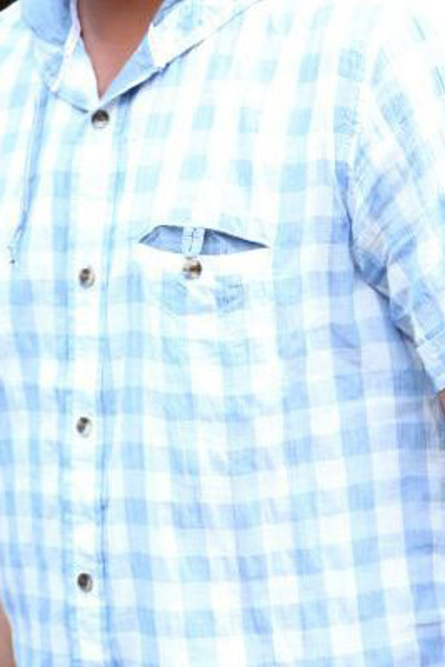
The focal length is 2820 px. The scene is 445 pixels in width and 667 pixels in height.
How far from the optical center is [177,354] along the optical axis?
2025mm

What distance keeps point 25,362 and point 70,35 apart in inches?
10.3

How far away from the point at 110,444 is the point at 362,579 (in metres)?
0.22

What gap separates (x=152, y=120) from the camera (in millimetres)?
2080

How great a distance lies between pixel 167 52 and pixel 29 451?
12.8 inches

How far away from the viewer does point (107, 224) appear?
2.09 metres

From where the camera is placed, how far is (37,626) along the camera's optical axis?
215cm

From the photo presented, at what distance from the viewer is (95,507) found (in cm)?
209

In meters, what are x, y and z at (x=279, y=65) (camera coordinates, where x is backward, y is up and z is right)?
(-2.03, 0.19, 0.04)

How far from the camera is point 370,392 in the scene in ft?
6.59

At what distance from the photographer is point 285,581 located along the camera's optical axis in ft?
6.62

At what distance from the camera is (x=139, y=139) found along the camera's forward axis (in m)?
2.09

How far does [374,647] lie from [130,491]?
21cm

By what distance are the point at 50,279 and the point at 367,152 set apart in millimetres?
304

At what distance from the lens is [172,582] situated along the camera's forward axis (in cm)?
205

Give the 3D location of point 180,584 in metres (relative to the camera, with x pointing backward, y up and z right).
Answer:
(-2.05, -0.18, -0.03)

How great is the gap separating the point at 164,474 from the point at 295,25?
13.3 inches

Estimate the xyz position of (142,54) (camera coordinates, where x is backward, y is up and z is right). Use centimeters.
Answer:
(-210, 21, -6)
